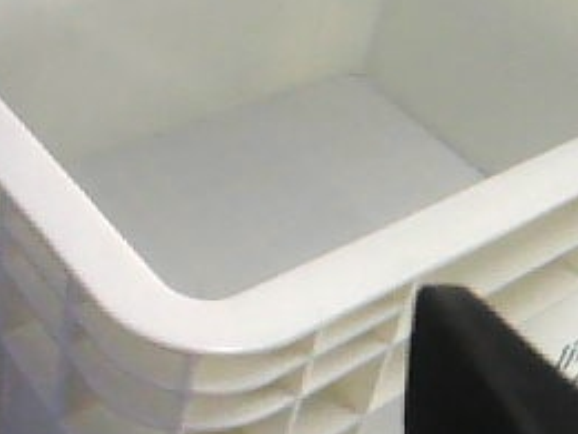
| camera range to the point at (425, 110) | 62.0 cm. |
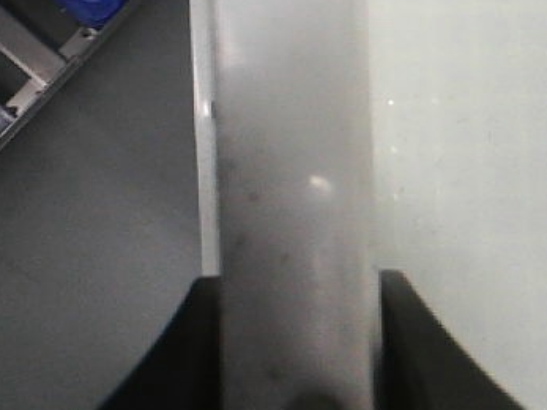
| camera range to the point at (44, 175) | 105.9 cm. |
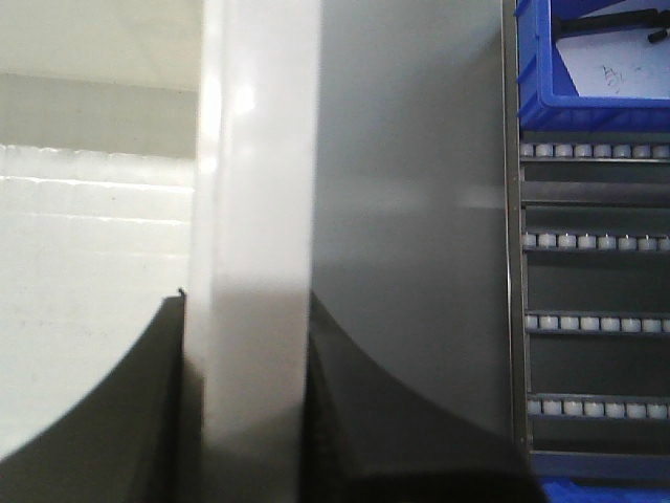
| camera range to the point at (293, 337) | 8.6 cm. |
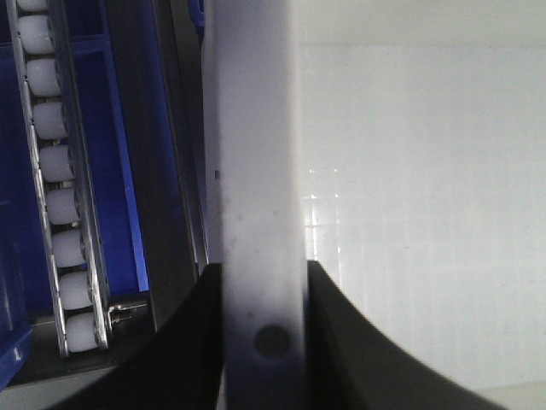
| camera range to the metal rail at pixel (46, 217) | 34.3 cm. |
